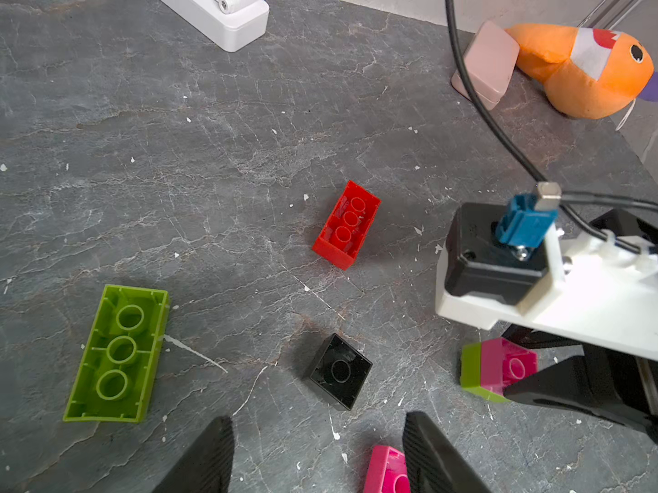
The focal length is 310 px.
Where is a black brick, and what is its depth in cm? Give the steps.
Location: (338, 370)
Opposite edges: (316, 353), (360, 390)
Apparent span = √((360 − 316)² + (390 − 353)²) = 57 px
Physical span ≈ 3.5 cm
Depth = focal length × physical span ÷ apparent span = 310 × 3.5 ÷ 57 = 19.0 cm
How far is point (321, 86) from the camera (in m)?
0.329
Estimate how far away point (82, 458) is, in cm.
15.5
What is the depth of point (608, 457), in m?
0.255
